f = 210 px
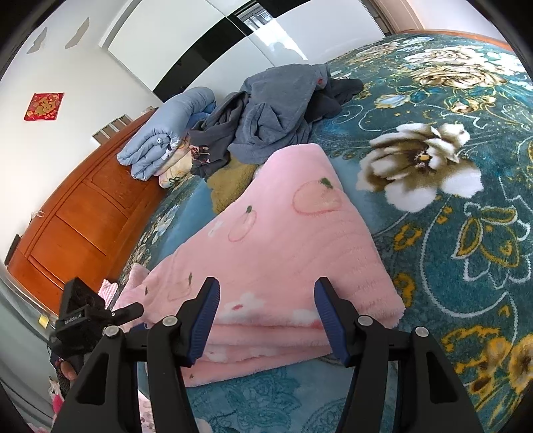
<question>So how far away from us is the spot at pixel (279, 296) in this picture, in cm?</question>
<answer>13.1 cm</answer>
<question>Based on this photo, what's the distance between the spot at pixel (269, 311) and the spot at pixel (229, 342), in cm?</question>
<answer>4.5 cm</answer>
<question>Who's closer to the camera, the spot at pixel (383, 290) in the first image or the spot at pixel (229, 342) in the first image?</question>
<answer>The spot at pixel (383, 290) in the first image</answer>
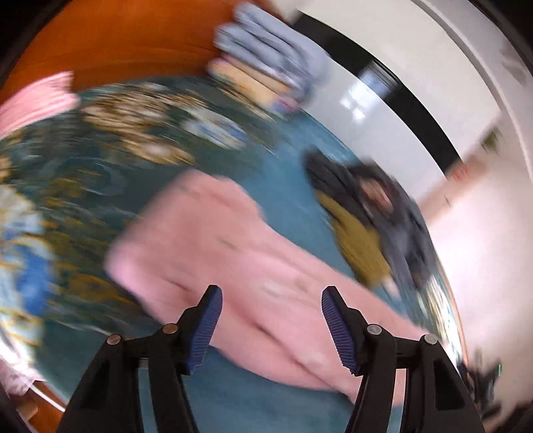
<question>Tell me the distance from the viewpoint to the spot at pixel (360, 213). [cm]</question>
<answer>46.2 cm</answer>
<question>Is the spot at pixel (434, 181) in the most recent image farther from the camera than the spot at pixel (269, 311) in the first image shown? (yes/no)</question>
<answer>Yes</answer>
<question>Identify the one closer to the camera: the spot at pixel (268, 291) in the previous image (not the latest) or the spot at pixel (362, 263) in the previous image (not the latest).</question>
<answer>The spot at pixel (362, 263) in the previous image (not the latest)</answer>
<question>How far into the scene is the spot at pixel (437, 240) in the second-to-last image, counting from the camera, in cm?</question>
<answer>11.6 cm</answer>
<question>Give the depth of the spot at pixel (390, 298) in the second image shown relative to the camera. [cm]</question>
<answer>42.6 cm</answer>
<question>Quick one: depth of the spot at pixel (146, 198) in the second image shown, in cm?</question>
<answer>23.0 cm</answer>
